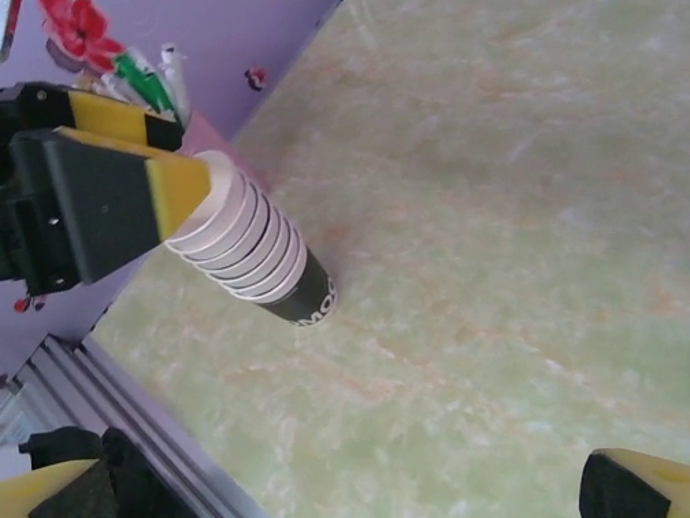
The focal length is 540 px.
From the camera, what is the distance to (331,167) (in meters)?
0.68

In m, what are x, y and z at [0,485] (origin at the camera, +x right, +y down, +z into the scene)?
(-0.052, 0.034, 0.078)

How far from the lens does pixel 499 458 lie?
0.44 meters

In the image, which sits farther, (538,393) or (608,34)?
(608,34)

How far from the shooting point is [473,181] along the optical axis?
1.901ft

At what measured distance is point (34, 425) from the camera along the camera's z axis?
0.68 m

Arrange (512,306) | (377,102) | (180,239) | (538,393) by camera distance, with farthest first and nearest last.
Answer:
(377,102) → (512,306) → (538,393) → (180,239)

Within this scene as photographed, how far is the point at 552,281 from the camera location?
493 millimetres

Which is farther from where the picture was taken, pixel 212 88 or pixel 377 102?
pixel 212 88

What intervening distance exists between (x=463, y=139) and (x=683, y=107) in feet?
0.70

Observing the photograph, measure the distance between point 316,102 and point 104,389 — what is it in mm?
474

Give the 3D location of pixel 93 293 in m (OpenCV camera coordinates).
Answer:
(-0.375, 0.052, 0.785)

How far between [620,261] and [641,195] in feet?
0.23

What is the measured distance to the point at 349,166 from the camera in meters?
0.67

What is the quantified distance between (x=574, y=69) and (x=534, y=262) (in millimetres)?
241

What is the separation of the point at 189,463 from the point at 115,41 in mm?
527

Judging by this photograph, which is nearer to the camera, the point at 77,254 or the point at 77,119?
the point at 77,254

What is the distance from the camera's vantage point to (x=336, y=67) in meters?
0.77

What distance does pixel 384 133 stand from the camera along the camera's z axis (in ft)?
2.19

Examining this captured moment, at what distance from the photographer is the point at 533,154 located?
1.854 ft

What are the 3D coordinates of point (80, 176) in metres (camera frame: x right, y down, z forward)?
(-0.100, -0.031, 0.198)

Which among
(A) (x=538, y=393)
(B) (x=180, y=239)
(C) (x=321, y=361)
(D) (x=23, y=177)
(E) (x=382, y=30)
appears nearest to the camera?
(D) (x=23, y=177)

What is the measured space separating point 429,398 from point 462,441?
0.05 meters
